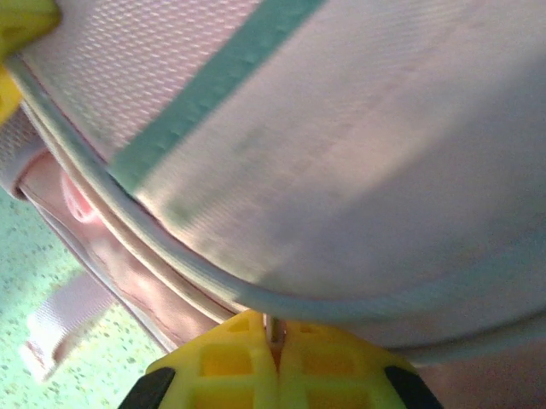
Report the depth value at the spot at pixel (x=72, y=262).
19.5 centimetres

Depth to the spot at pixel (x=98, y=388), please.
18.1 centimetres

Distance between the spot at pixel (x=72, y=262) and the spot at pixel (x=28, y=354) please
6.2 centimetres

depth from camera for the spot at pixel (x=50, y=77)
8.5 centimetres

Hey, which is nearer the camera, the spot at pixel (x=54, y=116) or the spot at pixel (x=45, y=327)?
the spot at pixel (x=54, y=116)

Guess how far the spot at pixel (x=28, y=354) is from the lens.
19.7 centimetres

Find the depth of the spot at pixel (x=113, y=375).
18.0 centimetres

